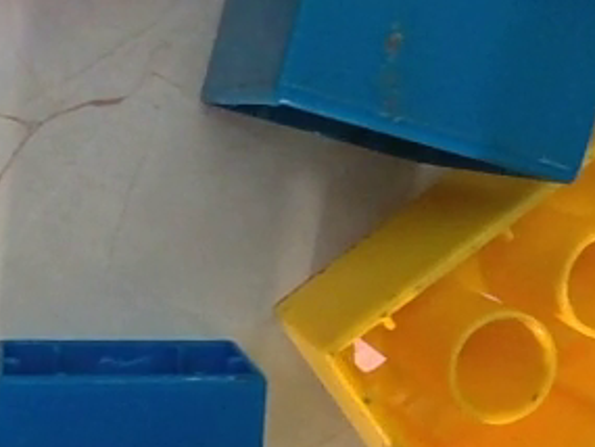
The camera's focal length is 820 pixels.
1. Find the upturned yellow brick and give the pixel.
(537,320)
2. How far from the camera would you say the spot at pixel (1,230) is (inches)? Round it. Spell it out.
Four inches
3. I want the one farther from the camera, the spot at pixel (287,191) or the spot at pixel (358,17).
The spot at pixel (287,191)
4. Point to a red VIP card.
No red VIP card visible
